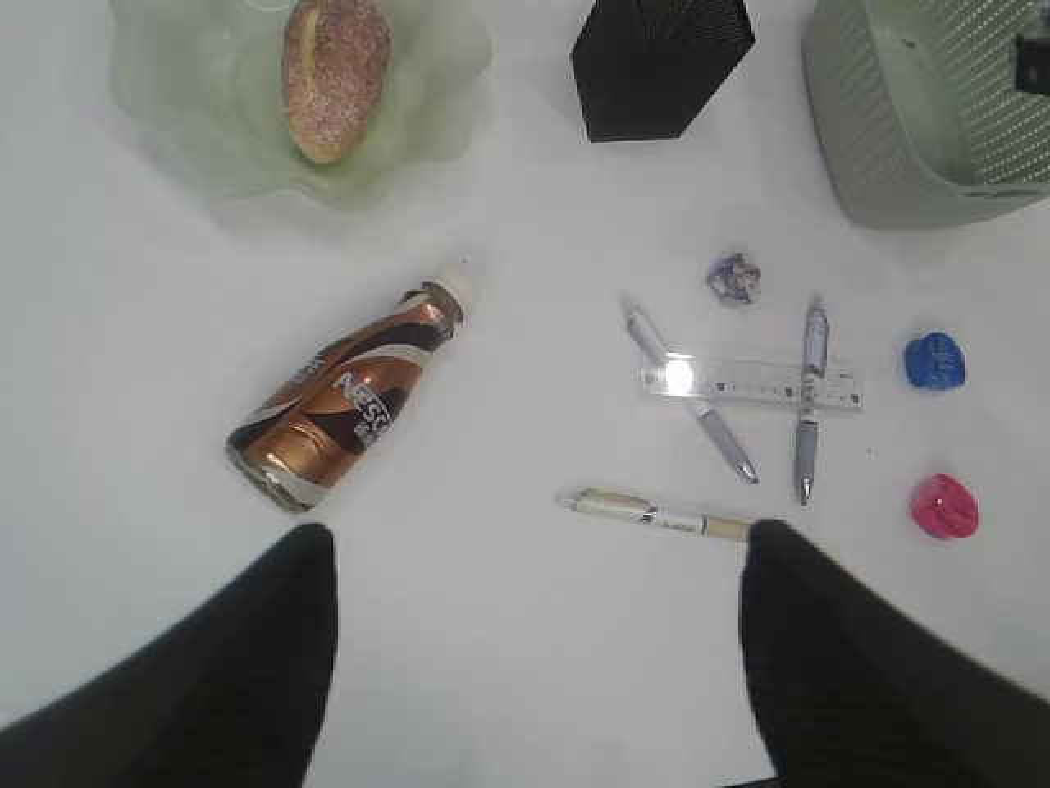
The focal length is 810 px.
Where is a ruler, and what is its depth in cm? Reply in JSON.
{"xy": [683, 376], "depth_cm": 53.3}
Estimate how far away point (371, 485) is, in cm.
47.0
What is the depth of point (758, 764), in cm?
48.2
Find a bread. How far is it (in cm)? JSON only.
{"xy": [337, 40], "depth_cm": 46.9}
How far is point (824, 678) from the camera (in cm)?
9.2
